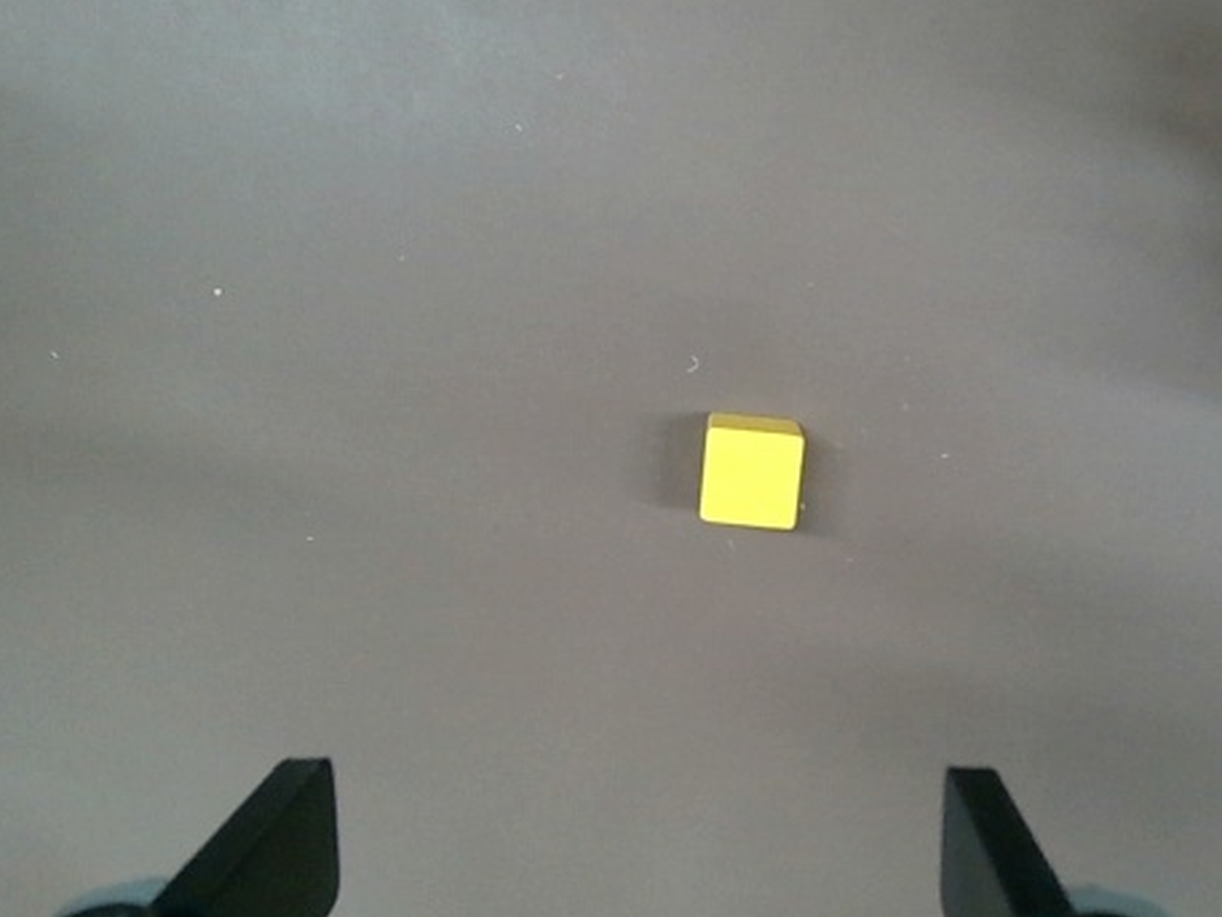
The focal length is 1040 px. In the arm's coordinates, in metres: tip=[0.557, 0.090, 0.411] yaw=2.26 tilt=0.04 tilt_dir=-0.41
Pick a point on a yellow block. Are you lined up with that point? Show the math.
Yellow block: pixel (755, 453)
Where the gripper would land: (716, 435)
Offset right in the image ≈ 0.020 m
Offset up in the image ≈ -0.009 m
Image right, in the arm's axes = (cos(yaw), sin(yaw)) = (cos(2.26), sin(2.26)) = (-0.636, 0.772)
Image up, in the arm's axes = (-sin(yaw), cos(yaw)) = (-0.772, -0.636)
Move = offset right × image right + offset up × image up = 0.020 × (-0.636, 0.772) + (-0.009) × (-0.772, -0.636) = (-0.006, 0.021) m
Goal = tip + move = (0.557, 0.090) + (-0.006, 0.021) = (0.551, 0.111) m
Length of the move = √((-0.006)² + 0.021²) = 0.022 m
Lined up (within 0.02 m)? 0.022 ≥ 0.02, so no
